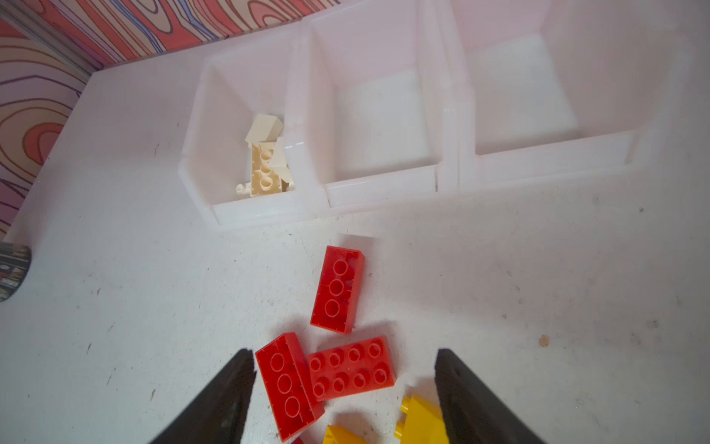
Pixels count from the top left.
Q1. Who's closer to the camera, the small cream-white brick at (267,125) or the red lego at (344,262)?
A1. The red lego is in front.

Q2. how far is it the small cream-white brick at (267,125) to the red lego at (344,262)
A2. I'd say 19.1 cm.

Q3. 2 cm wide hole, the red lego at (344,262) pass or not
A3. No.

